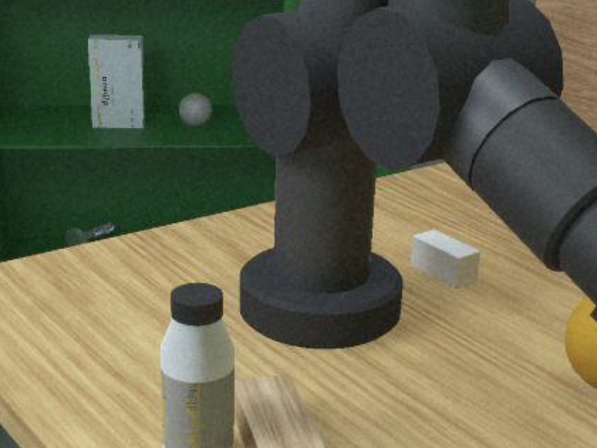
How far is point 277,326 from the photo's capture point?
2.641 feet

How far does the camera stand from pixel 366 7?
2.320ft

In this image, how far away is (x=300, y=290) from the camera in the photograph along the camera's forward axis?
2.680 feet

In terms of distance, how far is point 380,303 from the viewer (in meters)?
0.808

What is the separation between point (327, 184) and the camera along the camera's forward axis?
78.1 cm

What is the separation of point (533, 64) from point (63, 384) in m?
0.377

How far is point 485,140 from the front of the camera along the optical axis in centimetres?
62.9

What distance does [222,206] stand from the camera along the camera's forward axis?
2.342 meters

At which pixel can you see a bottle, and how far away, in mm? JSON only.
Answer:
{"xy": [198, 384], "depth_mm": 627}

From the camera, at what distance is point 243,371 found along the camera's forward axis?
773mm

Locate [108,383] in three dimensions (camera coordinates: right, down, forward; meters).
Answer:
(-0.130, 0.110, 0.754)

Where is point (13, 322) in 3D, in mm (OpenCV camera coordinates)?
(-215, 74, 832)

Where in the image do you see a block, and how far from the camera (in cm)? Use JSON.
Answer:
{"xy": [445, 258], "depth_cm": 91.0}
